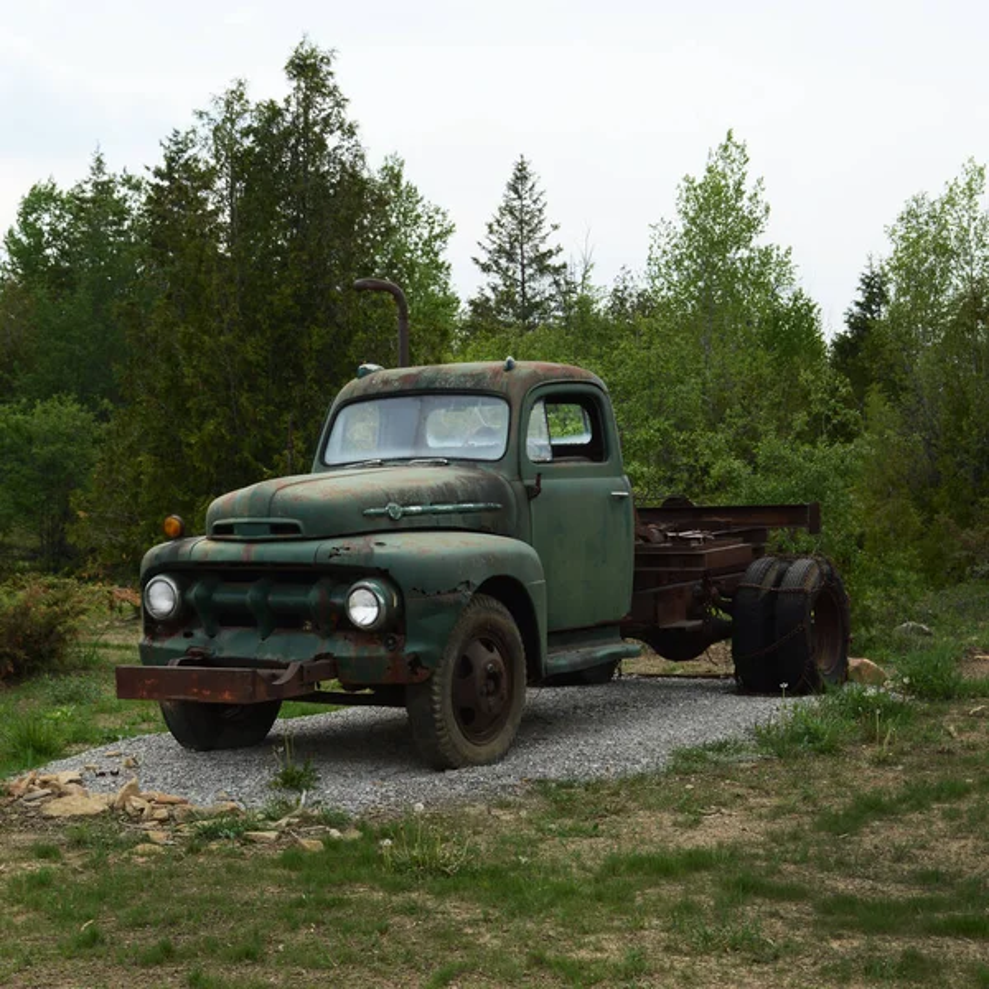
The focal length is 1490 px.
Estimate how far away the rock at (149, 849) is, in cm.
644.1
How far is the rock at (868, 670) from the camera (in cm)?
1188.3
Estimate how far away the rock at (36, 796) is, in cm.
758.6
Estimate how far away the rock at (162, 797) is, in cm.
733.6
